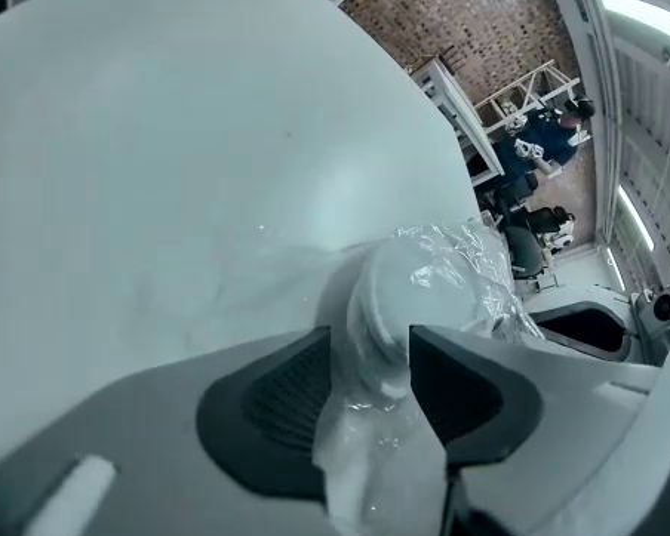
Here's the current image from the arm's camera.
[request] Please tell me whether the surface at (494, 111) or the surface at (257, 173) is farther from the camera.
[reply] The surface at (494, 111)
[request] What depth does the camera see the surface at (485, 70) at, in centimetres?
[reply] 159.4 centimetres
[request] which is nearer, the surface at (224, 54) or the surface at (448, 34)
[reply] The surface at (224, 54)
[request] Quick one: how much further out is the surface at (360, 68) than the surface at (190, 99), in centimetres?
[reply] 14.0 centimetres
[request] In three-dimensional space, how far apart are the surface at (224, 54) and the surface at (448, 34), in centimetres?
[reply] 288.8 centimetres
